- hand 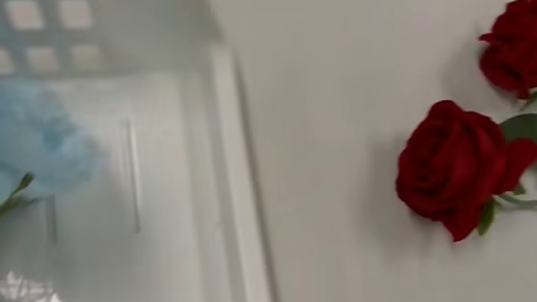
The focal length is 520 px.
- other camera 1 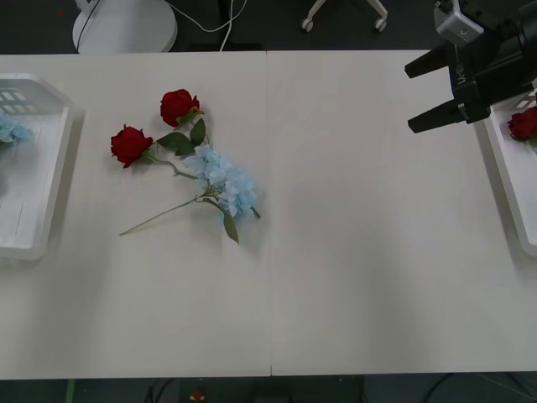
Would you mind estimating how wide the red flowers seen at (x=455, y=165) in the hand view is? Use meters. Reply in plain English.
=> 0.069 meters wide.
